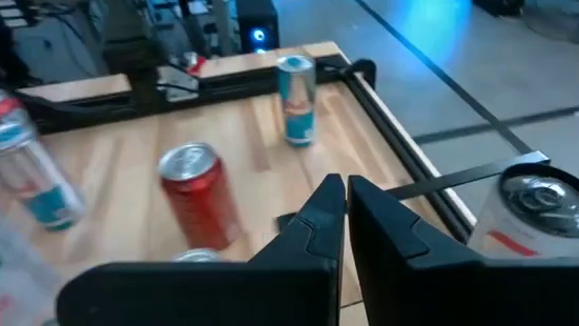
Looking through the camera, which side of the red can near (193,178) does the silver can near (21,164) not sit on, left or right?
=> Right
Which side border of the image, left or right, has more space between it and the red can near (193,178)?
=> Right
